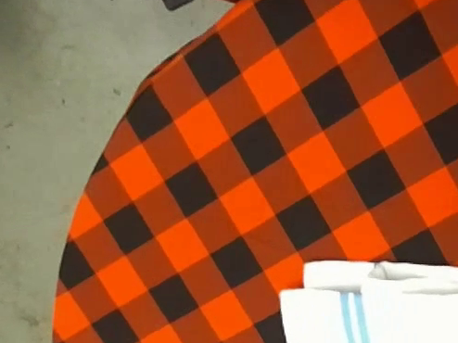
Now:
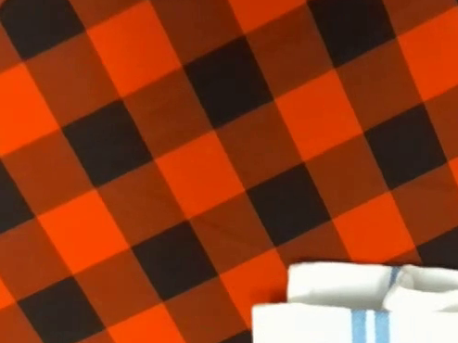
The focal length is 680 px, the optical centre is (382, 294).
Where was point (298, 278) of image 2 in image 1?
[310, 272]
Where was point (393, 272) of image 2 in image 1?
[372, 267]
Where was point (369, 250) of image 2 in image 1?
[359, 252]
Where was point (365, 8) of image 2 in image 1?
[339, 91]
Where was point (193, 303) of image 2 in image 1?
[249, 290]
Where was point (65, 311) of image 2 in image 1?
[175, 296]
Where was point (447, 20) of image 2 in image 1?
[394, 93]
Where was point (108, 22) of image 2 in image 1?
[187, 116]
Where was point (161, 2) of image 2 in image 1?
[216, 100]
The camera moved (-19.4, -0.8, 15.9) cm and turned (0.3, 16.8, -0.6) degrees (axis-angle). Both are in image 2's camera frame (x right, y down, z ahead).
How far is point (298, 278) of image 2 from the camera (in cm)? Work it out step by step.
In image 1: (310, 272)
Lens distortion: small
Corrected for the turn = (310, 272) rotated by (-0.3, -16.8, 0.6) degrees = (96, 272)
Disparity in x = 96 - 298 = -202 px
Pixels from centre = 96 - 382 = -286 px
Depth = (focal length * move right - pixels from centre * move ahead) / disparity = (680 * (-19.4) - (-286) * 15.9) / (-202) = (-13192 - (-4547.4)) / (-202) = -8644.6 / (-202) = 42.8 cm
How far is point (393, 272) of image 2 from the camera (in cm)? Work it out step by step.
In image 1: (372, 267)
Lens distortion: small
Corrected for the turn = (372, 267) rotated by (-0.3, -16.8, 0.6) degrees = (166, 268)
Disparity in x = 166 - 393 = -227 px
Pixels from centre = 166 - 382 = -216 px
Depth = (focal length * move right - pixels from centre * move ahead) / disparity = (680 * (-19.4) - (-216) * 15.9) / (-227) = (-13192 - (-3434.4)) / (-227) = -9757.6 / (-227) = 43.0 cm
